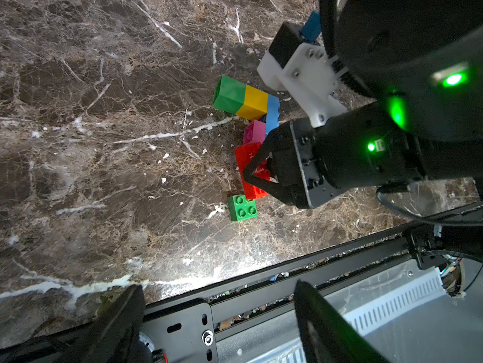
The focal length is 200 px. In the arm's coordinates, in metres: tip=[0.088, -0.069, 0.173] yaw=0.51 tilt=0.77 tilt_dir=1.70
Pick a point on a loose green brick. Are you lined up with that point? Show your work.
Loose green brick: at (242, 208)
Where the gripper would land if it went straight down: (169, 252)
Gap right in the picture ≈ 0.091 m
Gap up in the picture ≈ 0.051 m
Picture right, in the arm's axes = (cos(yaw), sin(yaw)) = (cos(0.51), sin(0.51)) = (0.873, 0.488)
Picture up, in the arm's axes = (-sin(yaw), cos(yaw)) = (-0.488, 0.873)
Move = gap right * picture right + gap up * picture up = 0.091 * (0.873, 0.488) + 0.051 * (-0.488, 0.873) = (0.055, 0.089) m
New position = tip + move = (0.088, -0.069) + (0.055, 0.089) = (0.143, 0.020) m
Length of the move = sqrt(0.055^2 + 0.089^2) = 0.105 m
Lined up (within 0.02 m)? 0.105 >= 0.02, so no
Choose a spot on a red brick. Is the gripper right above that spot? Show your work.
Red brick: at (245, 153)
Where the gripper would land if it went straight down: (169, 252)
Gap right in the picture ≈ 0.077 m
Gap up in the picture ≈ 0.109 m
Picture right, in the arm's axes = (cos(yaw), sin(yaw)) = (cos(0.51), sin(0.51)) = (0.873, 0.488)
Picture up, in the arm's axes = (-sin(yaw), cos(yaw)) = (-0.488, 0.873)
Move = gap right * picture right + gap up * picture up = 0.077 * (0.873, 0.488) + 0.109 * (-0.488, 0.873) = (0.014, 0.133) m
New position = tip + move = (0.088, -0.069) + (0.014, 0.133) = (0.102, 0.064) m
Length of the move = sqrt(0.014^2 + 0.133^2) = 0.134 m
Lined up (within 0.02 m)? 0.134 >= 0.02, so no
